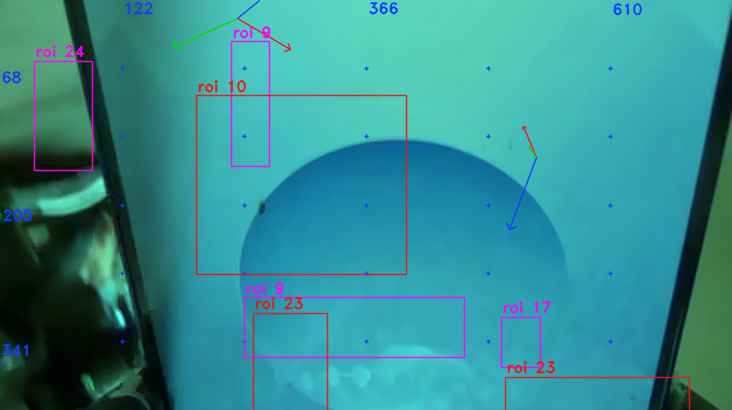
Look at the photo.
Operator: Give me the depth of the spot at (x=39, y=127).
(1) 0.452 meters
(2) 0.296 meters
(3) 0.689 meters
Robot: 1
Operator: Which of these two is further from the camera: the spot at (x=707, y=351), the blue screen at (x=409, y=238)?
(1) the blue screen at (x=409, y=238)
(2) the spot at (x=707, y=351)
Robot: 2
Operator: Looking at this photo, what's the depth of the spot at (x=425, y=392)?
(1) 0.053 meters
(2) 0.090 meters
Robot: 2
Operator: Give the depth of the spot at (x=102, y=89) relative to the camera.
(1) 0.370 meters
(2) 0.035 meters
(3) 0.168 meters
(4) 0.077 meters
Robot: 4
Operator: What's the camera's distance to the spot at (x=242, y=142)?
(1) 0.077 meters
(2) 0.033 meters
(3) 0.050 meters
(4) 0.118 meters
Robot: 1
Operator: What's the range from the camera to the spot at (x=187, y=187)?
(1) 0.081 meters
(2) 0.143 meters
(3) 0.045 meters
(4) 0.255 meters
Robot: 1
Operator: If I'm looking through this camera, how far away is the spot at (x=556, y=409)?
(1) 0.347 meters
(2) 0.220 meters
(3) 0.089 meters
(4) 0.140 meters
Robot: 3
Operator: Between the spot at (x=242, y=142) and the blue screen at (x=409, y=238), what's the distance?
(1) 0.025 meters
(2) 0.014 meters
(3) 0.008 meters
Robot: 1
